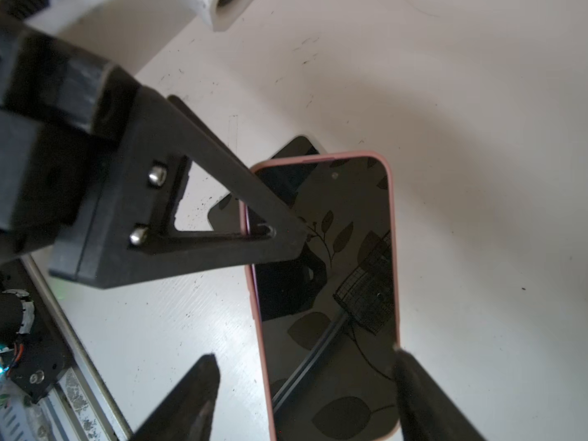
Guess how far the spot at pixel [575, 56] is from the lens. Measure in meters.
About 0.274 m.

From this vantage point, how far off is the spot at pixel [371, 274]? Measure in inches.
About 6.3 in.

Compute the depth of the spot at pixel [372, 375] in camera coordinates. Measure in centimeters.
About 16.9 cm.

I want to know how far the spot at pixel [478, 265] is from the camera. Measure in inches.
About 10.1 in.

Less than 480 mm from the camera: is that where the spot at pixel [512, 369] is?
Yep.

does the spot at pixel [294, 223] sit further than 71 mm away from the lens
Yep.

